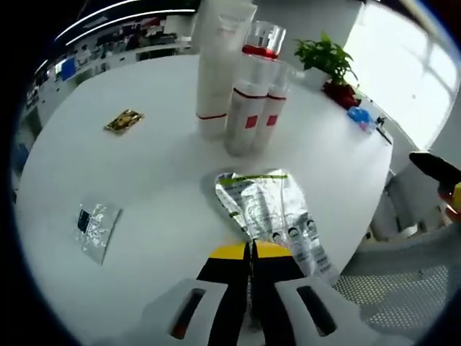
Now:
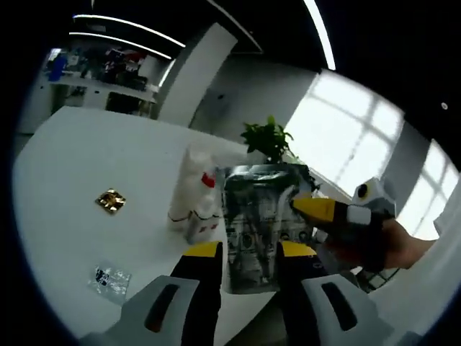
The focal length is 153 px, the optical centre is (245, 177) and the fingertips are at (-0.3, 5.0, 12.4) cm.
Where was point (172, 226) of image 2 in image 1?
[206, 133]
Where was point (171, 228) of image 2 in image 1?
[205, 136]
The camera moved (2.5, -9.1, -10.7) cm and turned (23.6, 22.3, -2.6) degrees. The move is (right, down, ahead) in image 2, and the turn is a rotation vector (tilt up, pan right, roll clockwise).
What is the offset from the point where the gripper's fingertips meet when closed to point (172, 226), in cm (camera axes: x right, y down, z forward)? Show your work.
Same point in image 1: (206, 133)
Lens distortion: too large to triangulate
Depth by eye ≈ 27.8 cm
Right of the camera ≈ -15.0 cm
Down from the camera ≈ 10.1 cm
Offset = (right, down, depth) - fingertips = (-15.0, 10.1, 27.8) - (-0.3, 5.0, 12.4) = (-14.7, 5.1, 15.4) cm
Between the fingers? no
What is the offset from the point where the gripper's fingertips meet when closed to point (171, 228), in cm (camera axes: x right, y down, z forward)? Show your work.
Same point in image 1: (205, 136)
Lens distortion: too large to triangulate
Depth by eye ≈ 28.0 cm
Right of the camera ≈ -15.3 cm
Down from the camera ≈ 10.7 cm
Offset = (right, down, depth) - fingertips = (-15.3, 10.7, 28.0) - (-0.3, 5.0, 12.4) = (-15.0, 5.7, 15.6) cm
Between the fingers? no
